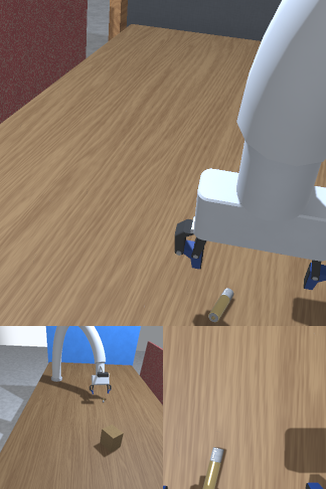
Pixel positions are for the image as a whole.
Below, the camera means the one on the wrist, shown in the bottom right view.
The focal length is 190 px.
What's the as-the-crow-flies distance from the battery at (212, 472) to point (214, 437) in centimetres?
3.3
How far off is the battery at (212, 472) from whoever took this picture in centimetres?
16.0
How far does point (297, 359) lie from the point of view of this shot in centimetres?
19.5
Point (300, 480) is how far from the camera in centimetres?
16.9
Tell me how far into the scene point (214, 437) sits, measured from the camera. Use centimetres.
17.7
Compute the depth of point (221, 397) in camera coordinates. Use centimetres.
18.6
